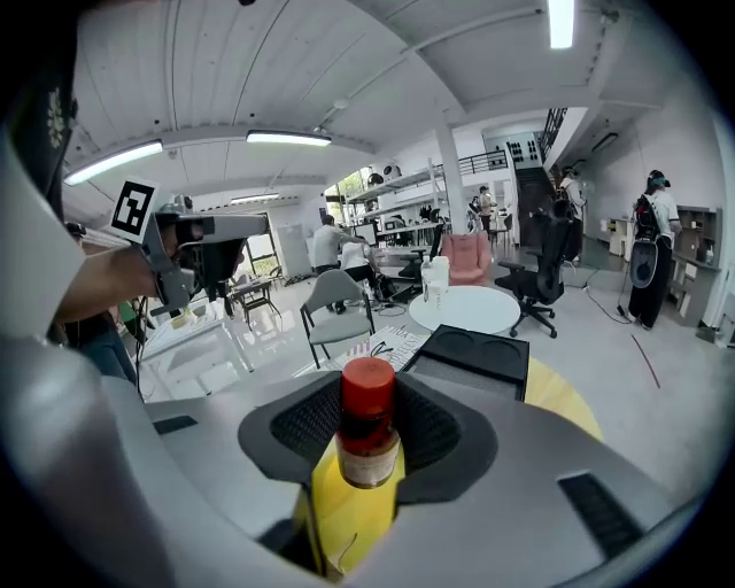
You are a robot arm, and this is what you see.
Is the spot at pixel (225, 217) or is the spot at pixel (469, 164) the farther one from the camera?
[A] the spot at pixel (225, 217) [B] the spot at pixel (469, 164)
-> [B] the spot at pixel (469, 164)
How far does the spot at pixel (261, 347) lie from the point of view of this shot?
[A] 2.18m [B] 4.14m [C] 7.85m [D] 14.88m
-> [A] 2.18m
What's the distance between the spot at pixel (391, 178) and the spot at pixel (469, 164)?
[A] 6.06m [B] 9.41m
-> [A] 6.06m
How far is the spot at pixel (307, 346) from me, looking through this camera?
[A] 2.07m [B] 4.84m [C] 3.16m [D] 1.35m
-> [A] 2.07m
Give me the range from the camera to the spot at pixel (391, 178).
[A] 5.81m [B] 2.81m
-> [B] 2.81m
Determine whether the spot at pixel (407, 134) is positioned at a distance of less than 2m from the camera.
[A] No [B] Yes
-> [A] No
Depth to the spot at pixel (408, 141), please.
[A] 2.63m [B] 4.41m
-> [A] 2.63m
